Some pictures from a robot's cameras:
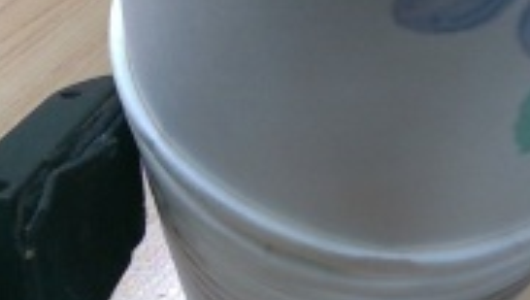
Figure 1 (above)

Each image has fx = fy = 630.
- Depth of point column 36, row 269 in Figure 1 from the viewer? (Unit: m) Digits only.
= 0.075
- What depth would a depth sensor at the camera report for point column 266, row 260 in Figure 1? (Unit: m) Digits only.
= 0.071
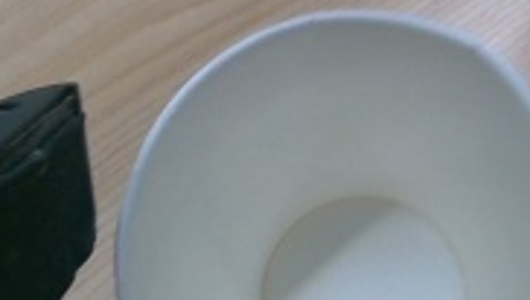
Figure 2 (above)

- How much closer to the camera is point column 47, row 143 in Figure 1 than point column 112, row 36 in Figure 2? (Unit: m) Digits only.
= 0.133
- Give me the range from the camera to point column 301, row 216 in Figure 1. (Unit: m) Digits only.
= 0.063
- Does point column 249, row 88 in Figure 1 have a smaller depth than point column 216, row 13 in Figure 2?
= yep
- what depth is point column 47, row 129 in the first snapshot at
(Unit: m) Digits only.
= 0.084
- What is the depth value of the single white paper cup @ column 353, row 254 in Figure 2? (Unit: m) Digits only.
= 0.171
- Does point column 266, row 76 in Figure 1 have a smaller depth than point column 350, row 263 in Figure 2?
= yep
